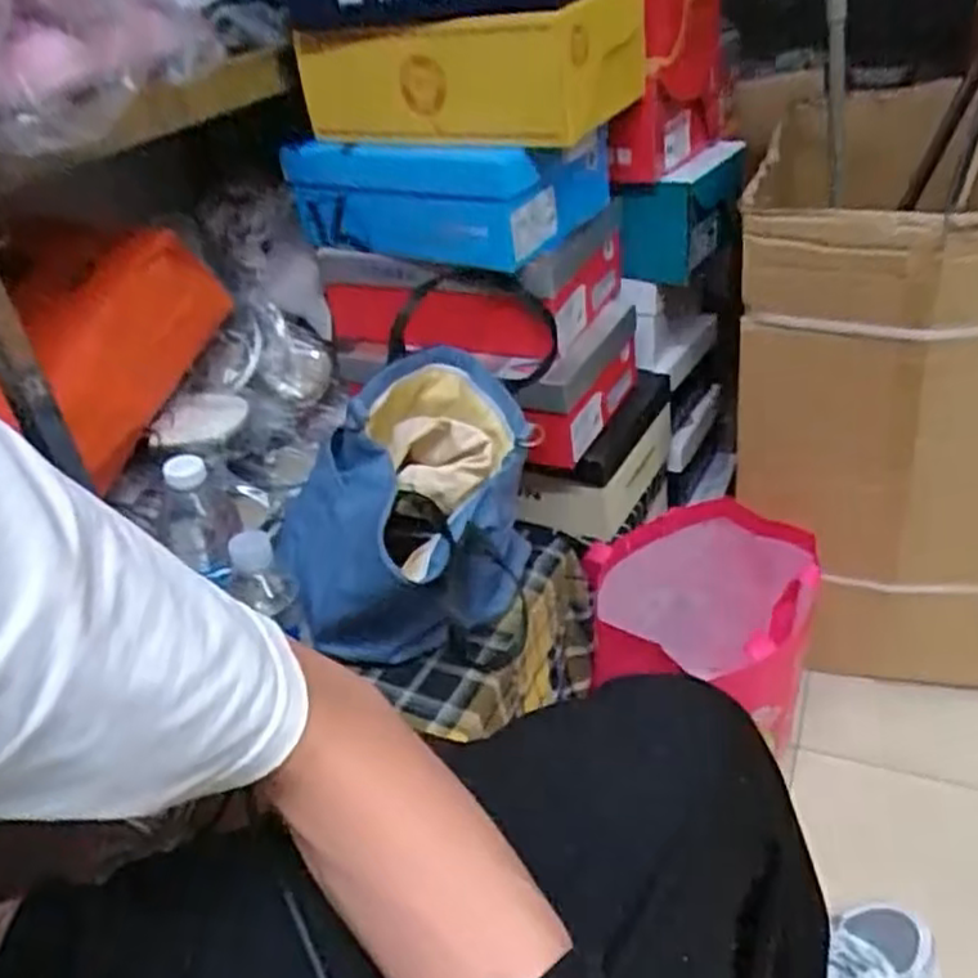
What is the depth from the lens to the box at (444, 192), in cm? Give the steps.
Edges: (296, 212), (610, 198)
Real span across the view ≈ 35.6 cm
Span in pixels = sqrt((610 - 296)^2 + (212 - 198)^2) = 314 px
Focal length ≈ 860 px
Distance = focal length * real span / span in pixels = 860 * 35.6 / 314 = 97.5 cm
